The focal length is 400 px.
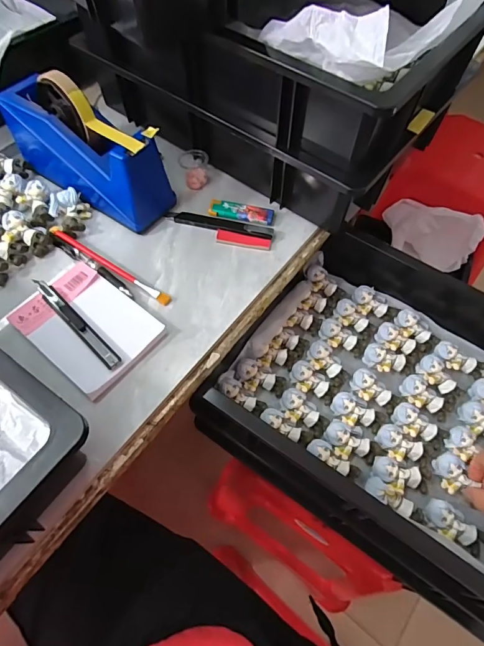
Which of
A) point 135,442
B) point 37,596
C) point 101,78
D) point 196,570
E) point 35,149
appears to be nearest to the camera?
point 135,442

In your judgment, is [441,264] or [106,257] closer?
[106,257]

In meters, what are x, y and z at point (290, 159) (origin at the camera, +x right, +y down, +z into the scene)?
(0.050, -0.169, 0.409)

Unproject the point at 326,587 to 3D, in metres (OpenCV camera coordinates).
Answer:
(0.174, 0.543, 0.811)

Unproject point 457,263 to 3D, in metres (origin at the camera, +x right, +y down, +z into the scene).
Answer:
(0.527, -0.145, 0.966)

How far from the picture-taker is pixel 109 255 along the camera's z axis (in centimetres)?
44.8

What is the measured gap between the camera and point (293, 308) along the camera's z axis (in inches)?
21.05

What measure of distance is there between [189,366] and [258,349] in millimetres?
142

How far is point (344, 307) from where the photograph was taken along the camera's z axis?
21.52 inches

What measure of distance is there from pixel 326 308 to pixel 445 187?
2.283 ft

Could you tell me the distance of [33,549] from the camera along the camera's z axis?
1.018 ft

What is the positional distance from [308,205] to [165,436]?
67.0 centimetres

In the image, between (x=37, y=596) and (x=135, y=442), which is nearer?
(x=135, y=442)

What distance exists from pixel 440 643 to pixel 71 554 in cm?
85.9

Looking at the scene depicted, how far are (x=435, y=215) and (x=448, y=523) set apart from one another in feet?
2.240

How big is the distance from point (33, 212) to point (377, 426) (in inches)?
18.83

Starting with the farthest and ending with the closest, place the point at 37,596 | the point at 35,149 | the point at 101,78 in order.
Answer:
the point at 101,78 → the point at 35,149 → the point at 37,596

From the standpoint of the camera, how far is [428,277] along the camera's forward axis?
559 mm

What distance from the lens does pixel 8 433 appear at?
0.343m

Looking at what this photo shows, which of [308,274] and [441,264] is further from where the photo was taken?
[441,264]

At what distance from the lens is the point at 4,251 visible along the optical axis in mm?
428

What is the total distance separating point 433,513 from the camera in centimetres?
42.3

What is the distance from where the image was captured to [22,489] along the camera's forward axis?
24.1cm
